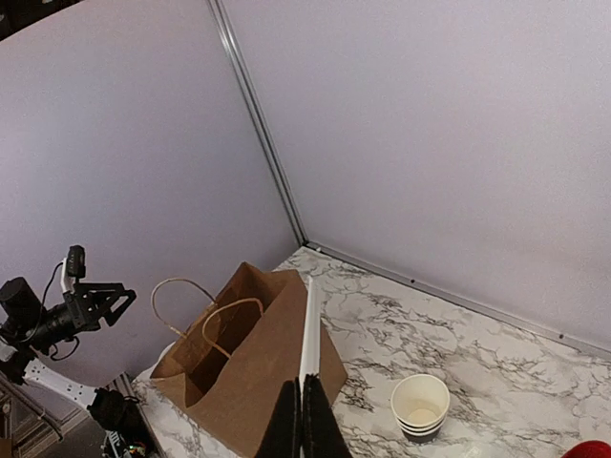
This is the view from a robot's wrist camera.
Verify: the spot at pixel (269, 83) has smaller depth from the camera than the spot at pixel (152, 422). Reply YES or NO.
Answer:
NO
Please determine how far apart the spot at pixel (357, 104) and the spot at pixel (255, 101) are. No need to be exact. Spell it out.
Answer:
fifteen inches
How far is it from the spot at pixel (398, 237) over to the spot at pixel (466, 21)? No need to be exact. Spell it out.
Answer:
twenty-one inches
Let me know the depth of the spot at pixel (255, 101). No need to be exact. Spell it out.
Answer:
thirty-six inches
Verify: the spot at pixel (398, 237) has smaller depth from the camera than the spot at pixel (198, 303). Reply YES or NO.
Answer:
YES
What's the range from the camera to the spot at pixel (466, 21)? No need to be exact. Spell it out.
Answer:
fifteen inches
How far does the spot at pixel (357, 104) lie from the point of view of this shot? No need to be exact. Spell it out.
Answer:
twenty-six inches
